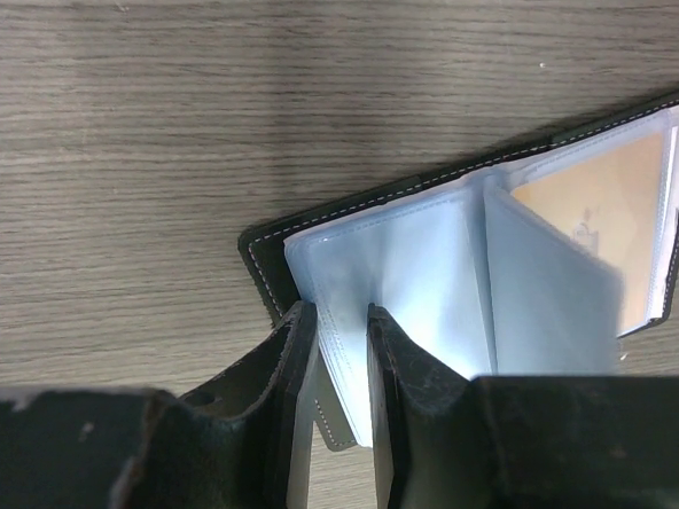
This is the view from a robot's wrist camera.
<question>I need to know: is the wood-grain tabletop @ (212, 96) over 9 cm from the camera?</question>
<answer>Yes.</answer>
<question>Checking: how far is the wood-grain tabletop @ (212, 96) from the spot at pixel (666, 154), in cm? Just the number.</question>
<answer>14.3</answer>
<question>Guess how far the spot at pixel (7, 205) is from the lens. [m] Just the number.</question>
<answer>0.119</answer>
